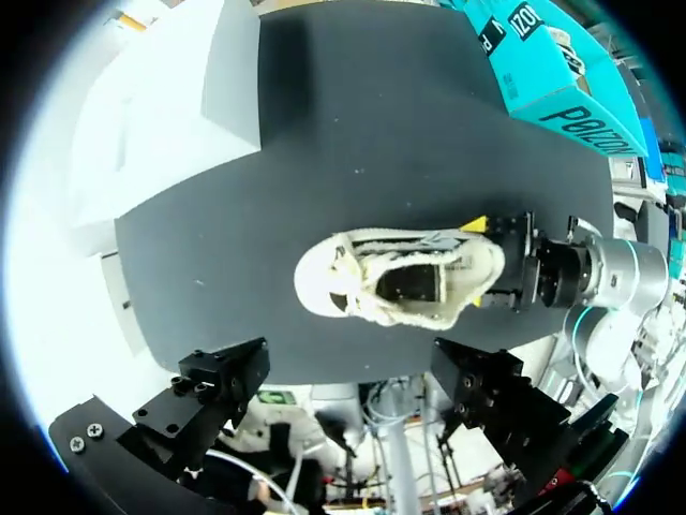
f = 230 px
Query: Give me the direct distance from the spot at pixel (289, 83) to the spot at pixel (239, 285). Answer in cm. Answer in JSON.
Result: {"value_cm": 30.6}
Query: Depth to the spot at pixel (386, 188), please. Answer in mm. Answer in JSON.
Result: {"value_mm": 273}
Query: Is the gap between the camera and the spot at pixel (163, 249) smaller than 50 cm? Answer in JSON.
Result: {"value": true}
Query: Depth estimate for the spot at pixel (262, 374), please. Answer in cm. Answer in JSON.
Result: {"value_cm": 9.4}
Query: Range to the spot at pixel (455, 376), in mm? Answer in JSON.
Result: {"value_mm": 74}
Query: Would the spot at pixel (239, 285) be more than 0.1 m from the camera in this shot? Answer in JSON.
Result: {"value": true}
